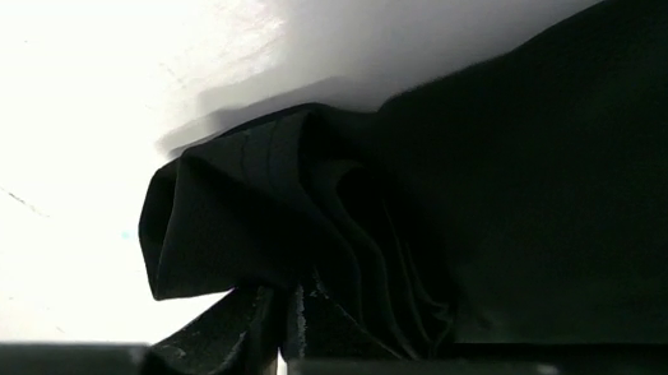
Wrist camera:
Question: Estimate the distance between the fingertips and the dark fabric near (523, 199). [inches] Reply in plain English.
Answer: The dark fabric near (523, 199) sits 2.7 in from the gripper's fingertips.

